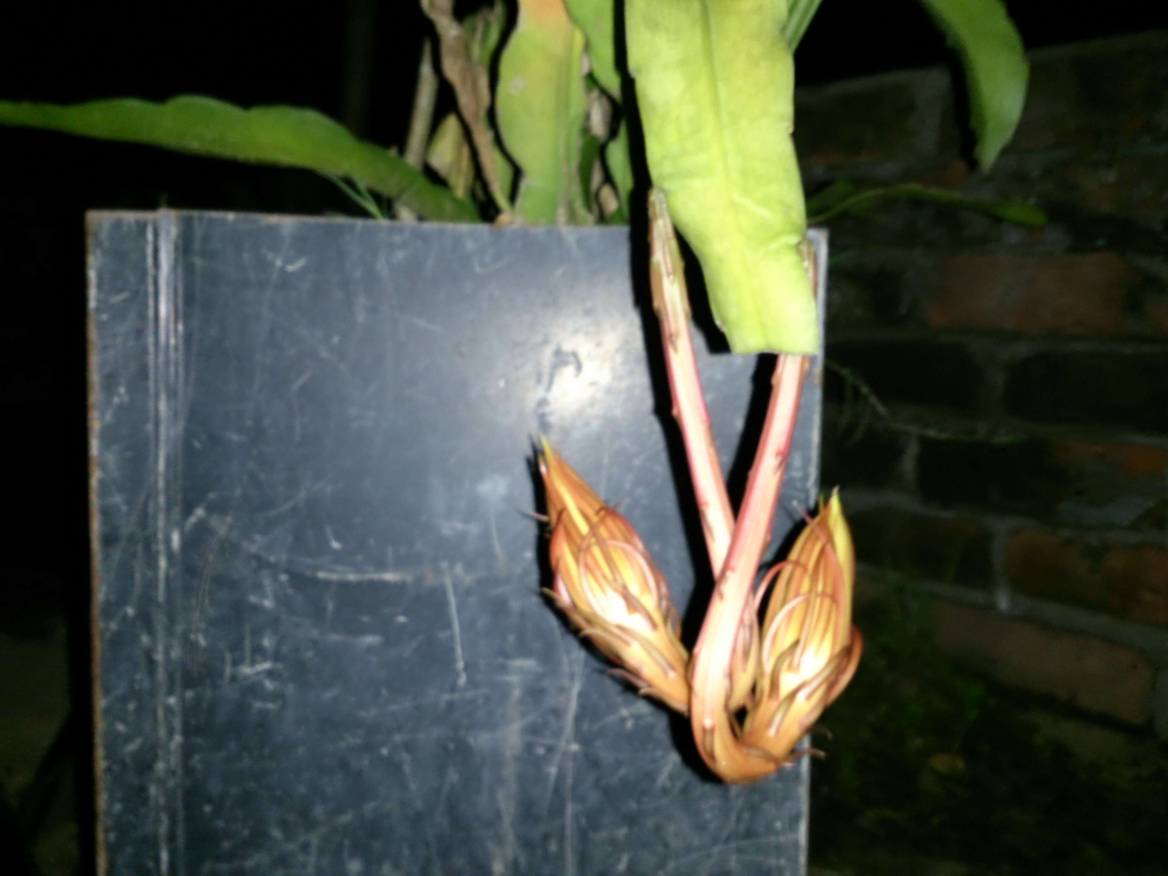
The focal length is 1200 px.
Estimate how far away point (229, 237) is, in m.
0.362
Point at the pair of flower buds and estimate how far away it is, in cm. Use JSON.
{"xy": [735, 645], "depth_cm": 32.5}
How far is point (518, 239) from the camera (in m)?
0.384
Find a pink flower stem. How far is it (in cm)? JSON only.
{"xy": [715, 502], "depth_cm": 33.9}
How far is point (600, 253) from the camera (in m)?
0.389
